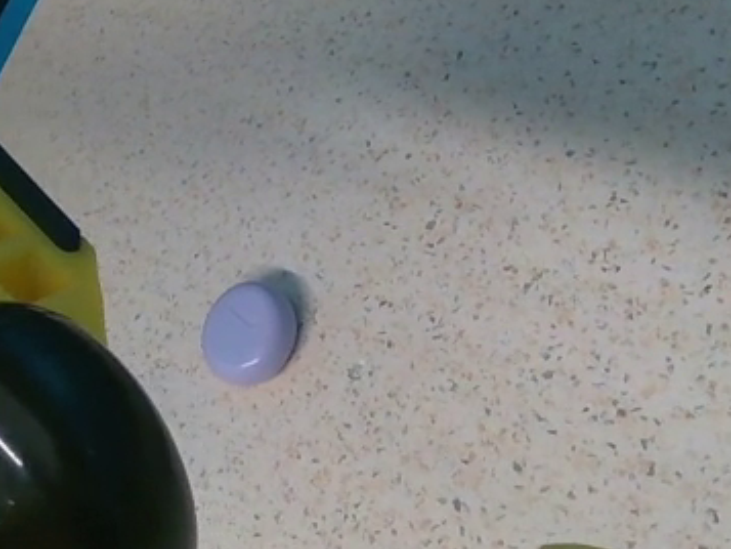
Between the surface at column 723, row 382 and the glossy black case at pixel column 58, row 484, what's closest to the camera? The glossy black case at pixel column 58, row 484, by the look of it.
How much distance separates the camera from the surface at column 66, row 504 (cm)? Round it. I'd say 8 cm.
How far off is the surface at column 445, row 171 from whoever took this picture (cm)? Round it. Depth: 36 cm.
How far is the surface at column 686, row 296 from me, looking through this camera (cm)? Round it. Roughly 29 cm from the viewpoint.
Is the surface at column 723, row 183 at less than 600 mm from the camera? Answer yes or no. yes
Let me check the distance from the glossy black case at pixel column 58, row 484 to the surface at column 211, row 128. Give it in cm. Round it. Just about 39 cm.
